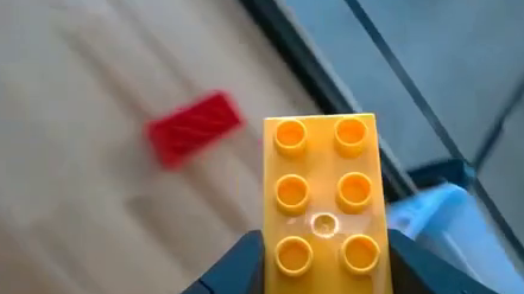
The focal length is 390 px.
**Question:** A time-of-flight sensor at the camera times light round trips. Which gives the longer round trip: the yellow block located at (328, 289) or the red block located at (180, 133)?
**Answer:** the red block

**Question:** Taking min over x of the image's centre point and the red block located at (180, 133), which would be picked, the object or the centre?
**Answer:** the object

**Question:** Pushing the red block located at (180, 133) away from the yellow block located at (328, 289): right or left, camera view?
**Answer:** left

**Question:** If this image loads line by line from the bottom up, which of the yellow block located at (328, 289) or the red block located at (180, 133) appears on screen first?
**Answer:** the yellow block

